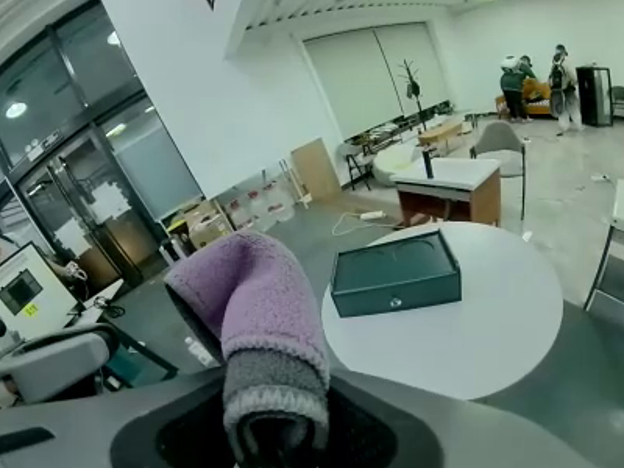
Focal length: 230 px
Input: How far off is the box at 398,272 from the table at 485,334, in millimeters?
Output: 180 mm.
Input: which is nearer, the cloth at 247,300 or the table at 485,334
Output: The cloth.
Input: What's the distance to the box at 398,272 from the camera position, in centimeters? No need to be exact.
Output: 40 cm.
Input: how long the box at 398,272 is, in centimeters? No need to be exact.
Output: 23 cm.
